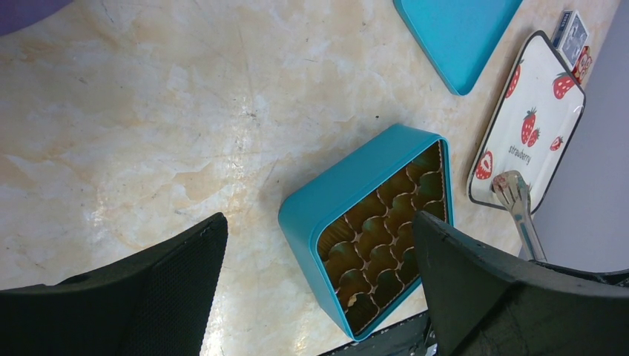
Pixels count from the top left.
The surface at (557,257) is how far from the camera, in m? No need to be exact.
~0.75 m.
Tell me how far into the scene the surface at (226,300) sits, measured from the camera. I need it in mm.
~304 mm.
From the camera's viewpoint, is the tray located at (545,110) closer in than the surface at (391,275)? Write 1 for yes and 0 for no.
0
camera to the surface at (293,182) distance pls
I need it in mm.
~305 mm.
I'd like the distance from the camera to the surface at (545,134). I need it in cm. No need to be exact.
~62 cm.
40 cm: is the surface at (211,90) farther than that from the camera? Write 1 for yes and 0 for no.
0
